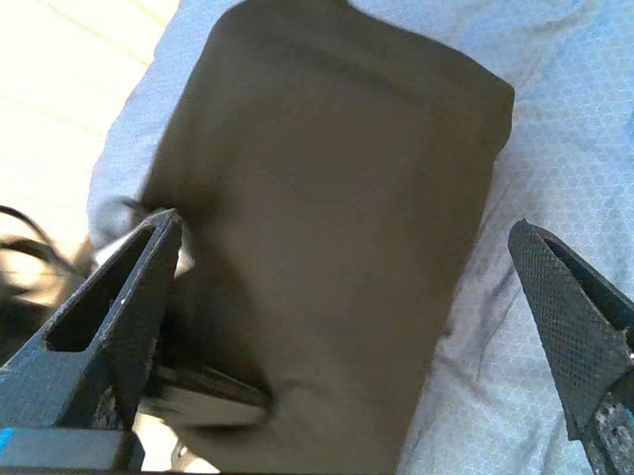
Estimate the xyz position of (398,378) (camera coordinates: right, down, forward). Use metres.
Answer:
(0.052, 0.090, 0.273)

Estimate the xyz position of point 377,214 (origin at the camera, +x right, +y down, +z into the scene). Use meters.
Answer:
(0.034, -0.013, 0.245)

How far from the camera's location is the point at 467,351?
0.999 feet

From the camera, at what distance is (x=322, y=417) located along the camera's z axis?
0.815 ft

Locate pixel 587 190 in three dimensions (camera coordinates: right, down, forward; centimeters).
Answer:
(17.7, -3.0, 28.0)

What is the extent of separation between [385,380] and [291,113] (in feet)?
0.56

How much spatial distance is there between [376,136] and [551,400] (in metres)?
0.20

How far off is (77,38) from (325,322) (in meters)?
0.95

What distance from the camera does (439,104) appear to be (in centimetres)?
24.8

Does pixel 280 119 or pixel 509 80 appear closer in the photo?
pixel 280 119

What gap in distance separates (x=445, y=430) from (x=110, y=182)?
0.44m

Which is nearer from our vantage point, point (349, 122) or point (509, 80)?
point (349, 122)

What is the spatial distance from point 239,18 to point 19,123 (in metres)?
0.86

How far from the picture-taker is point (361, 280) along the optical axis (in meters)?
0.25

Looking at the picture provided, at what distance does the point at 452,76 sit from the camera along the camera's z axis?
25.1 cm

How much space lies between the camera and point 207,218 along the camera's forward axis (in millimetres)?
242

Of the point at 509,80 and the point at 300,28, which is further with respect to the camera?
the point at 509,80

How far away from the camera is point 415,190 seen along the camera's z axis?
0.25 metres

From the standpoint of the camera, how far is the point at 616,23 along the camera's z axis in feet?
0.94

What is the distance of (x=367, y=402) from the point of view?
0.843 feet

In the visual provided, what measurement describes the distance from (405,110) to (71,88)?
934 mm
